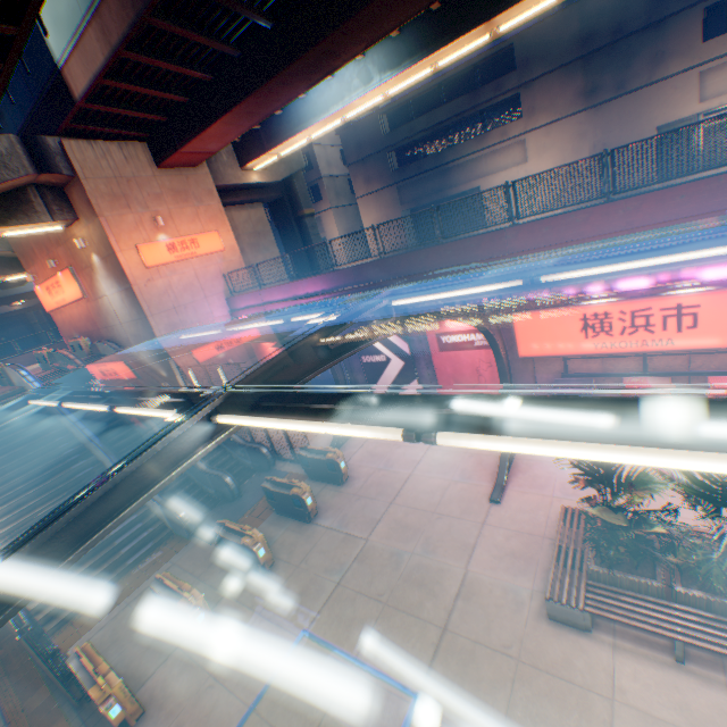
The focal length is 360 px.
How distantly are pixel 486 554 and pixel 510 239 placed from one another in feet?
29.7

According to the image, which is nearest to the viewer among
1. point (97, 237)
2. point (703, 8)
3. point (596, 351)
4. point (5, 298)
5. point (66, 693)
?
point (66, 693)

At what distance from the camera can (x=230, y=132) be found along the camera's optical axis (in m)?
15.8

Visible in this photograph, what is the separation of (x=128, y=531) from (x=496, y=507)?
12839 mm

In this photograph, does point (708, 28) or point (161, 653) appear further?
point (708, 28)

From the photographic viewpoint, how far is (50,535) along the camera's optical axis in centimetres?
254

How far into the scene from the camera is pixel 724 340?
9344 millimetres

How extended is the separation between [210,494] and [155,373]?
7337 millimetres

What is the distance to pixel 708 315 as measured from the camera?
9305 mm

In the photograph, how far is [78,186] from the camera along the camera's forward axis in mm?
15391

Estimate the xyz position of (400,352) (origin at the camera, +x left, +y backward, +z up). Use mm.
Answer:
(-1541, -15172, 450)

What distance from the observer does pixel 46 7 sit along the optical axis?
1190cm

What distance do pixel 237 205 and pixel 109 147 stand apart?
28.8 ft

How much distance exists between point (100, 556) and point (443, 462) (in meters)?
12.2

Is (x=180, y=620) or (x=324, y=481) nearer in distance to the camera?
(x=180, y=620)

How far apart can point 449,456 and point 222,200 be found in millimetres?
19982

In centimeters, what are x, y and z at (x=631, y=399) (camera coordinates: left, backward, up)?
(-133, -181, -18)

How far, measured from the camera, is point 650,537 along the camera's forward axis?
24.3 feet

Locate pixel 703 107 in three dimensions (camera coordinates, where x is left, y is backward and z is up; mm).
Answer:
(-20254, -21641, 15250)

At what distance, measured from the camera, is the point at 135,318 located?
17672 mm

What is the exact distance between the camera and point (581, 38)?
911 inches

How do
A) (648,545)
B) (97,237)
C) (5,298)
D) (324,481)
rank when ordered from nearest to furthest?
(648,545) → (324,481) → (97,237) → (5,298)

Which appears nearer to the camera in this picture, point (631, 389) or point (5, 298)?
point (631, 389)
